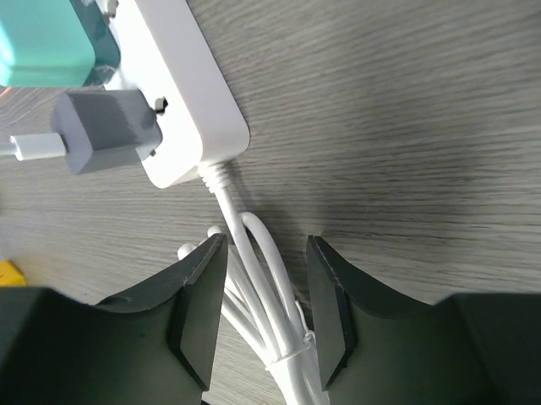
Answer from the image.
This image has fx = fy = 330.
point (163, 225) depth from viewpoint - 23.0 centimetres
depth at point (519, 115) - 9.7 centimetres
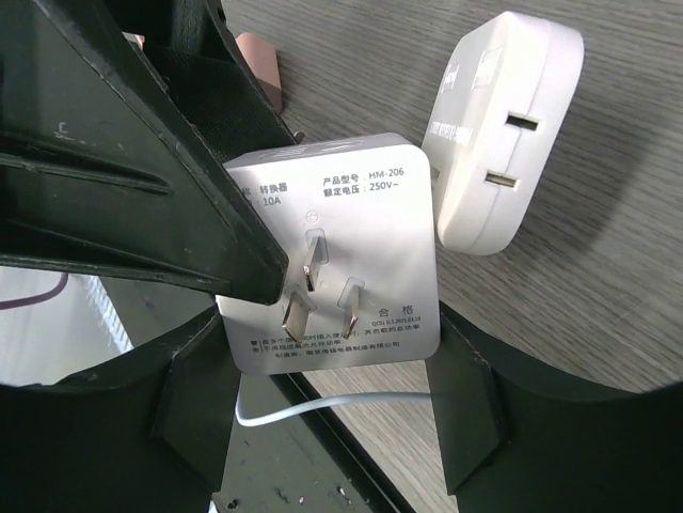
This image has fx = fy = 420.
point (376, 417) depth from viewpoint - 20.3 centimetres
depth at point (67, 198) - 9.3 centimetres
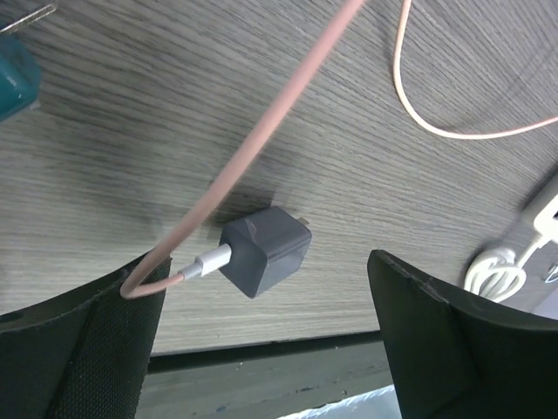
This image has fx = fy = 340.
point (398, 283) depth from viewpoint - 11.3 centimetres
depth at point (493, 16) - 16.9 centimetres
